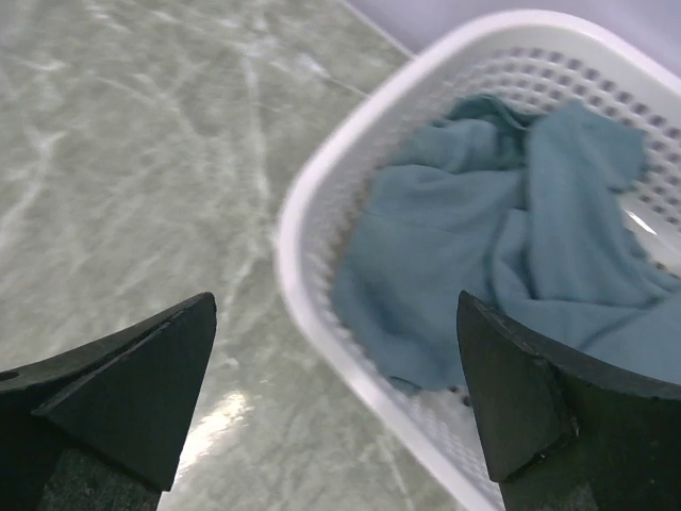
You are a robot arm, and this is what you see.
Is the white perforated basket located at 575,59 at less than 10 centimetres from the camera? no
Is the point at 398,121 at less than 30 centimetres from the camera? yes
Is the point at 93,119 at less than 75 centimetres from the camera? yes
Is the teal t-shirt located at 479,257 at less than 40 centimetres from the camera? yes
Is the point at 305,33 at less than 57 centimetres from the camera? yes
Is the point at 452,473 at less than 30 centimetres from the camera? yes
